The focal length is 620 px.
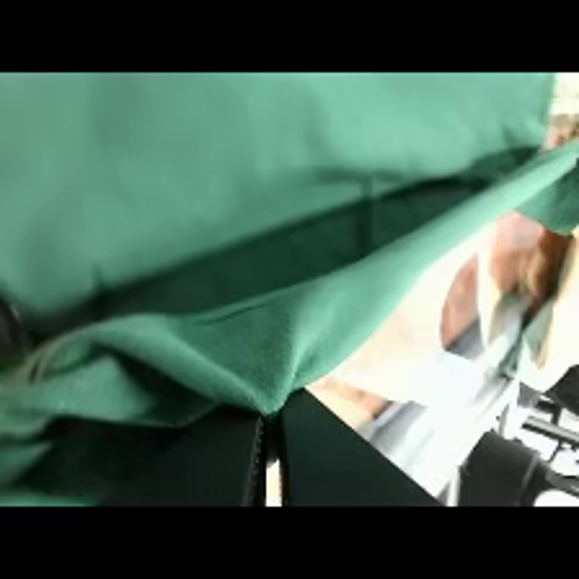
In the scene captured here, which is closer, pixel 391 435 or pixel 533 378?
pixel 391 435

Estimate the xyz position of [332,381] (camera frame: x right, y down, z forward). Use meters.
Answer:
(0.049, 0.064, 0.489)

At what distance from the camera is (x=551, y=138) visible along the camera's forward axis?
739mm

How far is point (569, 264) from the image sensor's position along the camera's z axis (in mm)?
825

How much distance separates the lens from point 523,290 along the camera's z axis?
836mm

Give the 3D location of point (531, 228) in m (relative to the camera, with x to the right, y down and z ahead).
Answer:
(0.330, -0.090, 0.784)

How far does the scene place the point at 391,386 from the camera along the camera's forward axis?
22.92 inches

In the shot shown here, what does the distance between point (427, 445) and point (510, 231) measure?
0.27 metres

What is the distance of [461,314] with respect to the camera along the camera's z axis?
67.9 cm

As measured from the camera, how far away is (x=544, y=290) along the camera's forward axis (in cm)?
86.4

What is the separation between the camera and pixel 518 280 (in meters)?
0.81

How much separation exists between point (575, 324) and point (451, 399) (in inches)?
10.93

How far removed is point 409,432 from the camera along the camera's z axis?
0.63 meters

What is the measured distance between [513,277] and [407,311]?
0.29 m

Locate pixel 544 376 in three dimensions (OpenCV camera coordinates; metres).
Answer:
(0.403, 0.113, 0.914)

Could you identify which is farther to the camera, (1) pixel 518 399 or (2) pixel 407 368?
(1) pixel 518 399

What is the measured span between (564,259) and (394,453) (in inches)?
16.13

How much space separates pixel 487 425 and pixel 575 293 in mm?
218

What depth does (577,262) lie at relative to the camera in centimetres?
81.4

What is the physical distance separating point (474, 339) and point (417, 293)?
0.673ft
